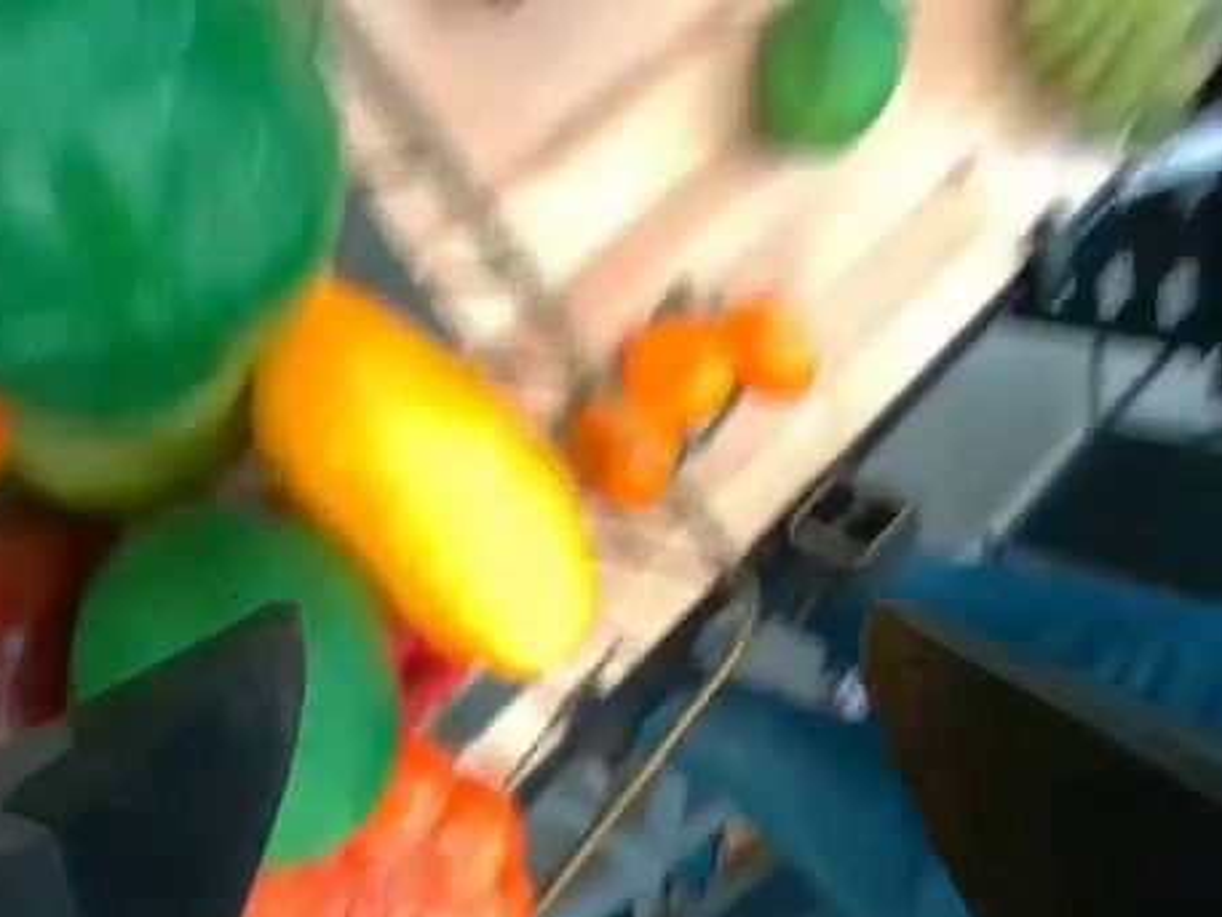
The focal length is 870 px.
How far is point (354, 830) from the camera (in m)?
0.18
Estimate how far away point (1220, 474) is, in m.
2.18
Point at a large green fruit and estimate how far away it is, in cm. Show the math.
Location: (830, 54)
Opposite edges: (758, 74), (899, 74)
Size in pixels = 899 - 758 = 141 px
Physical size: about 5.2 cm
Depth = focal length * physical size / size in pixels = 870 * 5.2 / 141 = 32.1 cm
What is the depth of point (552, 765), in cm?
41.0
